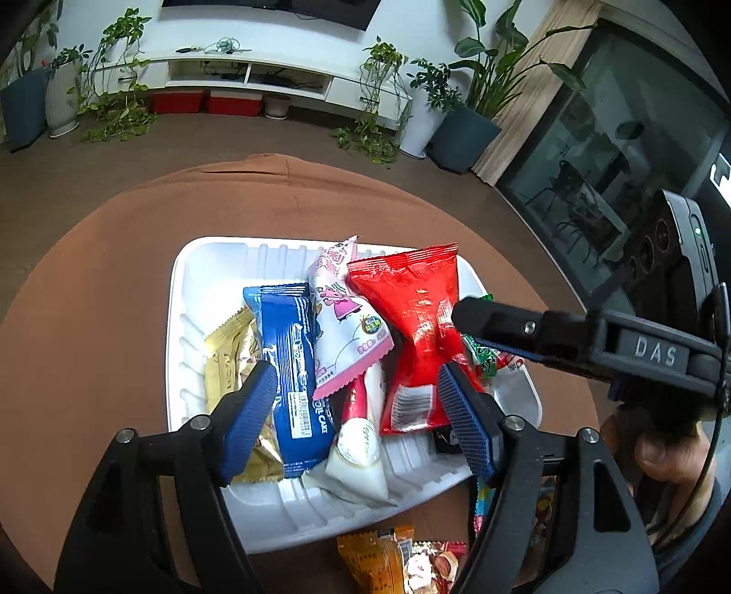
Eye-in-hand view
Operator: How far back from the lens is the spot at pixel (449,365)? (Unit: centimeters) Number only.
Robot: 10.4
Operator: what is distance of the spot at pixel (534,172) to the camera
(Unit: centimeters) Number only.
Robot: 208.7
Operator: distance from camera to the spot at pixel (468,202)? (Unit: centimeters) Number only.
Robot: 174.9
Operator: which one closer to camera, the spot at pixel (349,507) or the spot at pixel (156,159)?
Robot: spot at pixel (349,507)
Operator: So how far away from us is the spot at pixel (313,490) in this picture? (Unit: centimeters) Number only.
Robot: 13.1
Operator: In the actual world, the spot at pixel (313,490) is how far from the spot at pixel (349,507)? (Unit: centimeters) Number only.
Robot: 2.4
